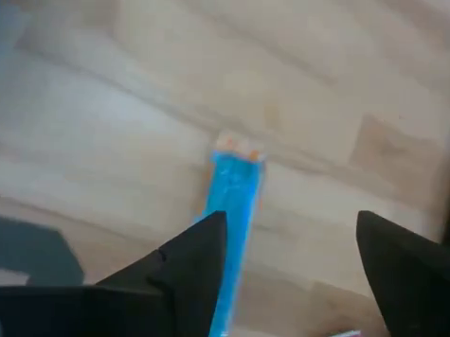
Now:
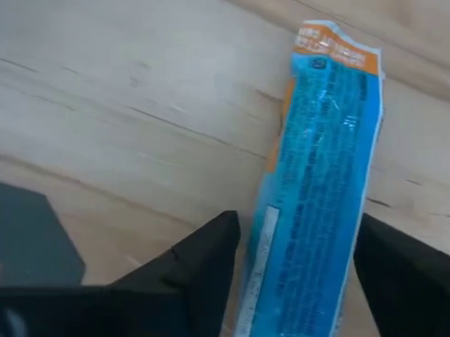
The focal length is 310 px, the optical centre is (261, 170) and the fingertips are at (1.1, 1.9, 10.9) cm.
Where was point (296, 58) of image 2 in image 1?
[215, 153]
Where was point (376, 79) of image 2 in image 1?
[256, 164]
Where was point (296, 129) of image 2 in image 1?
[215, 192]
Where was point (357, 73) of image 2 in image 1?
[247, 161]
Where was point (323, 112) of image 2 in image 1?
[230, 182]
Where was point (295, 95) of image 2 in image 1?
[215, 173]
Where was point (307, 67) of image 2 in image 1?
[221, 159]
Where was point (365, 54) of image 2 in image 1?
[247, 150]
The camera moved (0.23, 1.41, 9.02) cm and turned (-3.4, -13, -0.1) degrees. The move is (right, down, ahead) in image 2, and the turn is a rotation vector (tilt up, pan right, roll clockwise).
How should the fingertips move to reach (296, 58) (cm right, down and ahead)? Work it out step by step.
Match in image 1: (215, 153)
Lens distortion: small
Corrected for the turn = (215, 153) rotated by (3.4, 13, 0.1) degrees = (286, 135)
Shift in y = 135 - 58 = 77 px
Pixels from centre = 135 - 170 = -35 px
Depth = (focal length * move down - pixels from centre * move ahead) / shift = (310 * 1.41 - (-35) * 9.02) / 77 = (437.1 - (-315.7)) / 77 = 752.8 / 77 = 9.8 cm
Right of the camera = (x - centre x) * depth / focal length = (296 - 261) * 9.8 / 310 = 1.1 cm
Down from the camera = (y - centre y) * depth / focal length = (58 - 170) * 9.8 / 310 = -3.5 cm
Offset = (right, down, depth) - fingertips = (1.1, -3.5, 9.8) - (1.1, 1.9, 10.9) = (0.0, -5.4, -1.1) cm
Would closing now pinch that exact spot? no
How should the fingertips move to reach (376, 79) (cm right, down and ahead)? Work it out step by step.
Match in image 1: (256, 164)
Lens distortion: small
Corrected for the turn = (256, 164) rotated by (3.4, 13, 0.1) degrees = (327, 145)
Shift in y = 145 - 79 = 66 px
Pixels from centre = 145 - 170 = -25 px
Depth = (focal length * move down - pixels from centre * move ahead) / shift = (310 * 1.41 - (-25) * 9.02) / 66 = (437.1 - (-225.5)) / 66 = 662.6 / 66 = 10.0 cm
Right of the camera = (x - centre x) * depth / focal length = (376 - 261) * 10.0 / 310 = 3.7 cm
Down from the camera = (y - centre y) * depth / focal length = (79 - 170) * 10.0 / 310 = -2.9 cm
Offset = (right, down, depth) - fingertips = (3.7, -2.9, 10.0) - (1.1, 1.9, 10.9) = (2.6, -4.8, -0.9) cm
Would closing now pinch that exact spot? no
